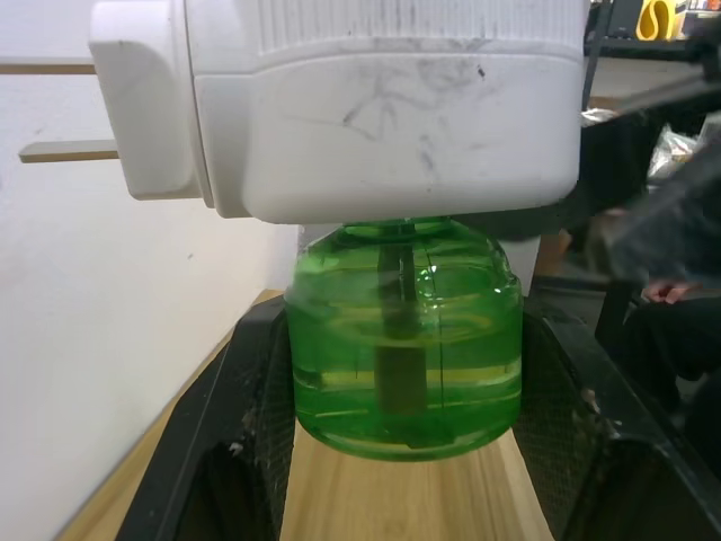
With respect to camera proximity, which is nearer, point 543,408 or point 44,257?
point 543,408

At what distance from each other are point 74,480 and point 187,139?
0.806 feet

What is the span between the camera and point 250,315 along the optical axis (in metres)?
0.081

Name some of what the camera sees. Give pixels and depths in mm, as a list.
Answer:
- green liquid bottle [402,339]: 69 mm

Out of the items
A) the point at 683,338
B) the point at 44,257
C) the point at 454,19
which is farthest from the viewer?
the point at 683,338

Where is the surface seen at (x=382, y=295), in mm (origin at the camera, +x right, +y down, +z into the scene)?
(3, 4, 70)

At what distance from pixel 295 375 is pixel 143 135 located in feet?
0.143

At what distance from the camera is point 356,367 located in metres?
0.071

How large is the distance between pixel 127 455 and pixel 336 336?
0.877 ft

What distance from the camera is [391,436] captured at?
7.0 centimetres

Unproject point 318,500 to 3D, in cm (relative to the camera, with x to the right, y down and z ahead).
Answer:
(-2.5, 13.4, 26.0)

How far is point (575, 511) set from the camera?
63 mm

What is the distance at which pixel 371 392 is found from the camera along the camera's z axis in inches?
2.77

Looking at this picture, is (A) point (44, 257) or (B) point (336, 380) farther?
(A) point (44, 257)

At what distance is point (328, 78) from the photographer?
0.180ft

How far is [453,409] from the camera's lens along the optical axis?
2.76 inches

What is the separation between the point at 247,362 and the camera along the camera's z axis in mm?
68

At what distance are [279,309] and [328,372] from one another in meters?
0.016
